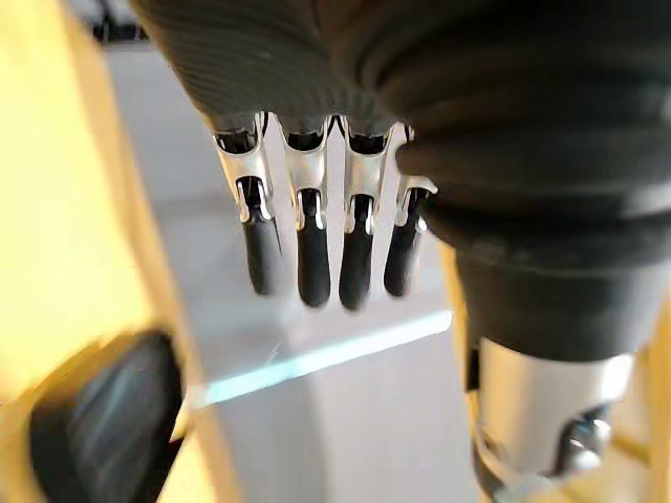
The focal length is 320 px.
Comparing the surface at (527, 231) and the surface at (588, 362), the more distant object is the surface at (588, 362).
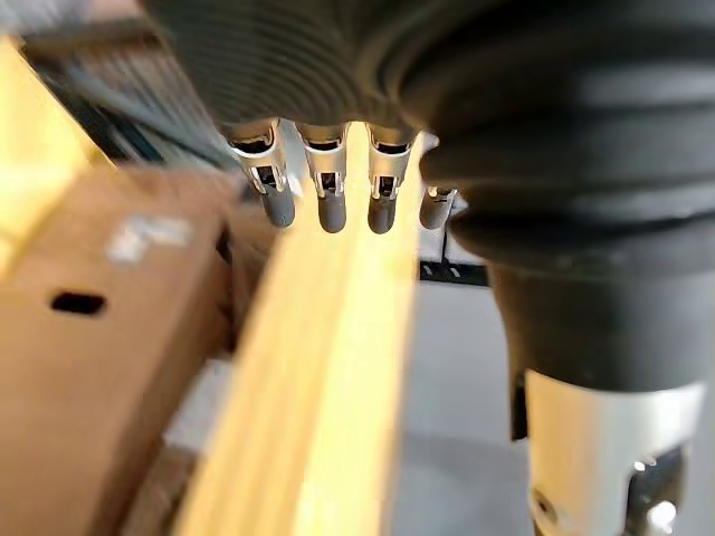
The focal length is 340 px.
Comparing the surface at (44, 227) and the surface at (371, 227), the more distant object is the surface at (44, 227).
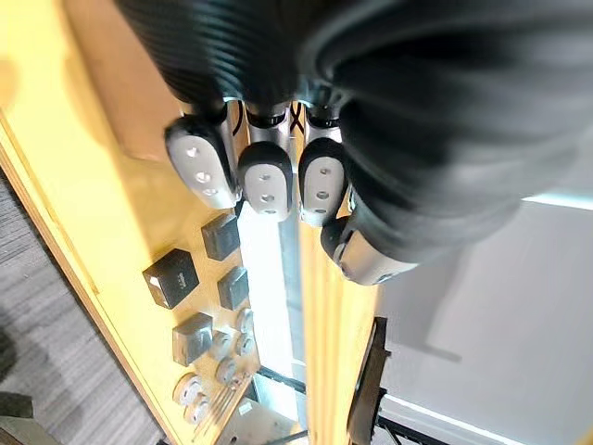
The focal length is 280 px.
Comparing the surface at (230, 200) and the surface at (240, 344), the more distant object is the surface at (240, 344).
